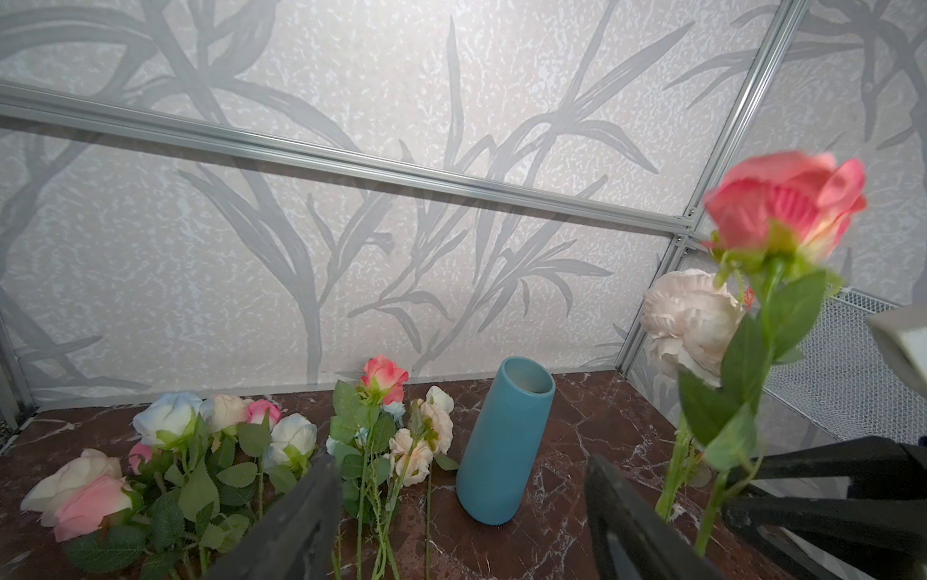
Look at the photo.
- distance, fingertips to the blue vase: 34.6 cm
